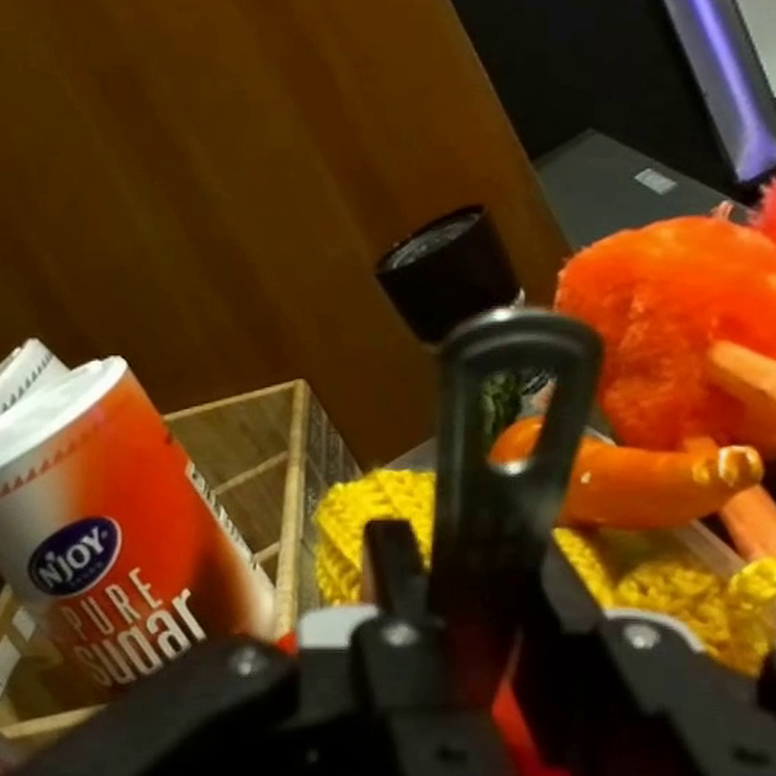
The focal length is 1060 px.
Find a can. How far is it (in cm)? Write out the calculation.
Position in the image: (73, 488)
Edges: (20, 600), (202, 479)
Span in the image = √((202 - 20)² + (600 - 479)²) = 219 px
True span ≈ 7.3 cm
Depth = focal length · true span / span in the image = 1060 · 7.3 / 219 = 35.3 cm
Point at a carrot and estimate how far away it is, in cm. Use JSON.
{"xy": [640, 488], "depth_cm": 30.9}
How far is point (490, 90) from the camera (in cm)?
54.3
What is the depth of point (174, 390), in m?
0.627
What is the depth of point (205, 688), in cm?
11.5
